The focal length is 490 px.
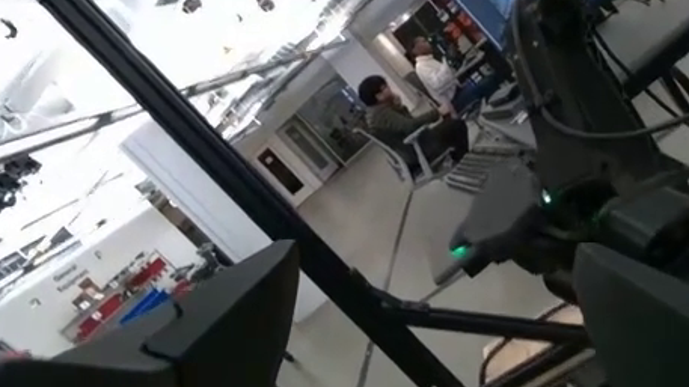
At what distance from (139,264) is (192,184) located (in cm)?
111.0

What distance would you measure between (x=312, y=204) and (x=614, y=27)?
15.006 ft

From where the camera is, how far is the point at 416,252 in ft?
12.316

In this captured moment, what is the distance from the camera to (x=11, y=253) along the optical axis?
14.424ft

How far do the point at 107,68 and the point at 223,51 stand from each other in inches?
176.52

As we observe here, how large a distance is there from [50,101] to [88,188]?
101.1cm

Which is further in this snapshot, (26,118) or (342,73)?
(342,73)

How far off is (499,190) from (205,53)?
476.7 cm

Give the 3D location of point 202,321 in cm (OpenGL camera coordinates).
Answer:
(-2.0, -1.8, -7.1)

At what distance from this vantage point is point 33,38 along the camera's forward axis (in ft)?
11.801

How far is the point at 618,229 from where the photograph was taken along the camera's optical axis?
0.896 ft

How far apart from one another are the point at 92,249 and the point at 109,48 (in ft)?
14.651

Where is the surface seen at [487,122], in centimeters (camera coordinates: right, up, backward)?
(39.6, 19.5, -131.3)

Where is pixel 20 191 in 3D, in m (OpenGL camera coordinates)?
(-2.733, 0.017, -4.405)

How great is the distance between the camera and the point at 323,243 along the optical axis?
0.603m

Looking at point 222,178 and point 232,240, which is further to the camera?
point 232,240

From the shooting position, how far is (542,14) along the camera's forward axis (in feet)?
1.452

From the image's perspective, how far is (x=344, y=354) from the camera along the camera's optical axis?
353.9 cm

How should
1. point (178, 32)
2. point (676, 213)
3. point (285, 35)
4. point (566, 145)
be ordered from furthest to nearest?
point (285, 35)
point (178, 32)
point (566, 145)
point (676, 213)

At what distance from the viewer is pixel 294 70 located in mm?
5169

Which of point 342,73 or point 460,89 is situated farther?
point 342,73

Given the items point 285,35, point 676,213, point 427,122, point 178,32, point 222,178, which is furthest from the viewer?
point 285,35

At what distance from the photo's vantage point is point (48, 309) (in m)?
4.410
